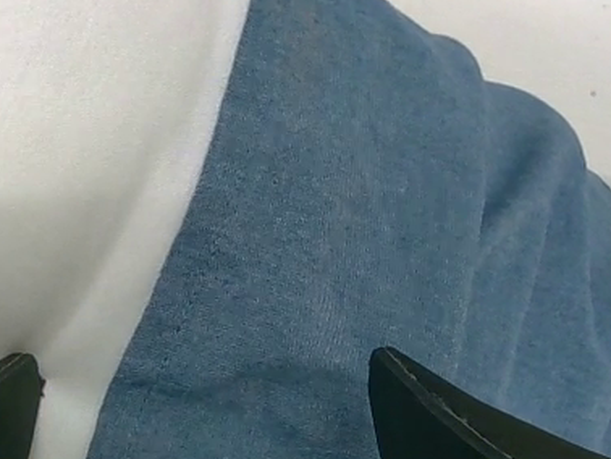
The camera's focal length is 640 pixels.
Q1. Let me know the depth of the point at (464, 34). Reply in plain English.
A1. The camera sees the point at (464, 34) at a depth of 0.593 m.

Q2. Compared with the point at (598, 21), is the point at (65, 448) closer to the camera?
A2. yes

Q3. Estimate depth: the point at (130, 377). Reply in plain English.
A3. Measured from the camera, the point at (130, 377) is 0.147 m away.

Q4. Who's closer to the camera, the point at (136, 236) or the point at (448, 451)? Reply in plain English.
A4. Of the two, the point at (136, 236) and the point at (448, 451), the one nearest the camera is the point at (448, 451).

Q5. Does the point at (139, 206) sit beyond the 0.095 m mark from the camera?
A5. yes

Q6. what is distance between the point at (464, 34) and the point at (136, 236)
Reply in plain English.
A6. Taking depth into account, the point at (464, 34) and the point at (136, 236) are 0.508 m apart.

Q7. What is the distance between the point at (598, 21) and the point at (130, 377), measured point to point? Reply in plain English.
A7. Straight-line distance, the point at (598, 21) to the point at (130, 377): 0.586 m.

